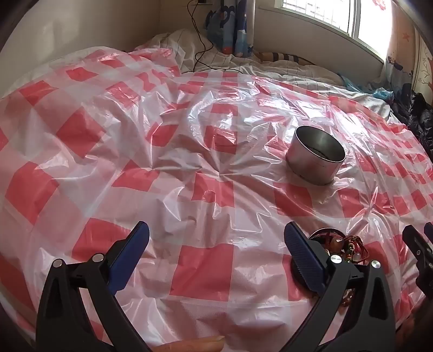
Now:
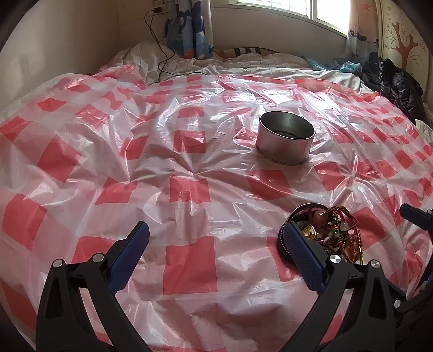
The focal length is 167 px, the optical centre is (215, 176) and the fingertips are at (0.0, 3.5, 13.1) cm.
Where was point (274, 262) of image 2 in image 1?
[286, 280]
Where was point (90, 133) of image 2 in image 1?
[118, 111]
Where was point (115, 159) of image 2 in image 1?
[140, 143]
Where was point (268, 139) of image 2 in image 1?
[300, 154]
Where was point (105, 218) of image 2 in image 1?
[121, 203]
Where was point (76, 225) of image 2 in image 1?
[87, 206]
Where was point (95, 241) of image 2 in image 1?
[106, 226]
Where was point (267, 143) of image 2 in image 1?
[298, 157]
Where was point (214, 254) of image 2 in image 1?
[231, 263]
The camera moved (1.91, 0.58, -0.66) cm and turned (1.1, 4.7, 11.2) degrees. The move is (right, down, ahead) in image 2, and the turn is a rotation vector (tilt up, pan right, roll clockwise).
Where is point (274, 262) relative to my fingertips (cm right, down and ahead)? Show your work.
Same point in image 1: (286, 280)
Lens distortion: too large to triangulate
Depth by eye ≈ 13.6 cm
Right of the camera ≈ 5.6 cm
Down from the camera ≈ 8.2 cm
Offset = (right, down, depth) − fingertips = (5.6, 8.2, 13.6) − (0.0, 3.5, 13.1) = (5.6, 4.7, 0.5) cm
Would closing now pinch that exact spot? no
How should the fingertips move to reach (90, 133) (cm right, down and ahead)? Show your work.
Same point in image 1: (118, 111)
Lens distortion: too large to triangulate
Depth by eye ≈ 20.6 cm
Right of the camera ≈ -19.9 cm
Down from the camera ≈ -6.8 cm
Offset = (right, down, depth) − fingertips = (-19.9, -6.8, 20.6) − (0.0, 3.5, 13.1) = (-19.9, -10.3, 7.5) cm
Would closing now pinch that exact spot? no
